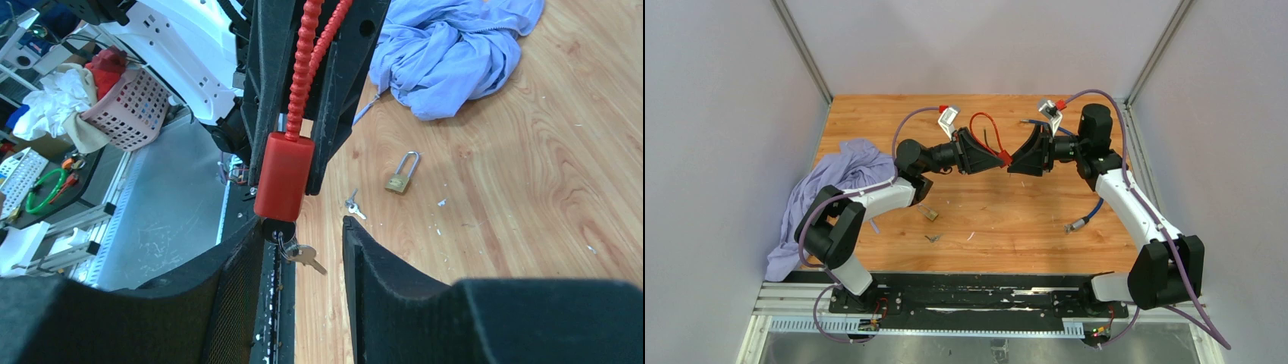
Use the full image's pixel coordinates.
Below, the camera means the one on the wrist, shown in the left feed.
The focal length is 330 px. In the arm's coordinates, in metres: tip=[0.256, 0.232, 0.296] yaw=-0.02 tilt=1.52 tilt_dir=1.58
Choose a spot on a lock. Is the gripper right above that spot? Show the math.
Lock: pixel (284, 174)
Going straight down, the gripper lands at: (305, 223)
Gap right in the image ~ 0.008 m, ignoring height (the point only appears left of the landing spot because of the viewpoint)
Gap up in the image ~ 0.001 m
Image right, in the arm's axes = (cos(yaw), sin(yaw)) = (cos(-0.02), sin(-0.02)) = (1.000, -0.020)
Image up, in the arm's axes = (-sin(yaw), cos(yaw)) = (0.020, 1.000)
Move = gap right * image right + gap up * image up = 0.008 * (1.000, -0.020) + 0.001 * (0.020, 1.000) = (0.008, 0.001) m
Goal = tip + move = (0.256, 0.232) + (0.008, 0.001) = (0.264, 0.233) m
Distance to move = sqrt(0.008**2 + 0.001**2) = 0.008 m
Lined up (within 0.02 m)? 0.008 < 0.02, so yes
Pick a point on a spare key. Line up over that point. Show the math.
Spare key: pixel (304, 256)
Going straight down, the gripper lands at: (305, 223)
Gap right in the image ~ -0.003 m
Gap up in the image ~ -0.014 m
Image right, in the arm's axes = (cos(yaw), sin(yaw)) = (cos(-0.02), sin(-0.02)) = (1.000, -0.020)
Image up, in the arm's axes = (-sin(yaw), cos(yaw)) = (0.020, 1.000)
Move = gap right * image right + gap up * image up = -0.003 * (1.000, -0.020) + (-0.014) * (0.020, 1.000) = (-0.003, -0.014) m
Goal = tip + move = (0.256, 0.232) + (-0.003, -0.014) = (0.253, 0.218) m
Distance to move = sqrt((-0.003)**2 + (-0.014)**2) = 0.014 m
Already lined up (within 0.02 m)? 0.014 < 0.02, so yes
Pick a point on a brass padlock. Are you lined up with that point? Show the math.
Brass padlock: pixel (397, 176)
Going straight down, the gripper lands at: (305, 223)
Gap right in the image ~ 0.004 m
Gap up in the image ~ 0.222 m
Image right, in the arm's axes = (cos(yaw), sin(yaw)) = (cos(-0.02), sin(-0.02)) = (1.000, -0.020)
Image up, in the arm's axes = (-sin(yaw), cos(yaw)) = (0.020, 1.000)
Move = gap right * image right + gap up * image up = 0.004 * (1.000, -0.020) + 0.222 * (0.020, 1.000) = (0.008, 0.222) m
Goal = tip + move = (0.256, 0.232) + (0.008, 0.222) = (0.264, 0.454) m
Distance to move = sqrt(0.008**2 + 0.222**2) = 0.222 m
Lined up (within 0.02 m)? 0.222 >= 0.02, so no
